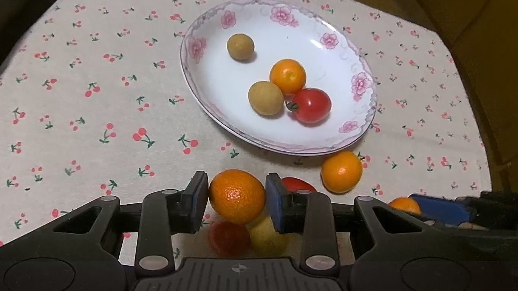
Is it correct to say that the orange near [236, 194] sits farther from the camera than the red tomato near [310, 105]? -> No.
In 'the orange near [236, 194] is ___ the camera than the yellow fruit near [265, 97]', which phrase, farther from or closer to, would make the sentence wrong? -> Farther from.
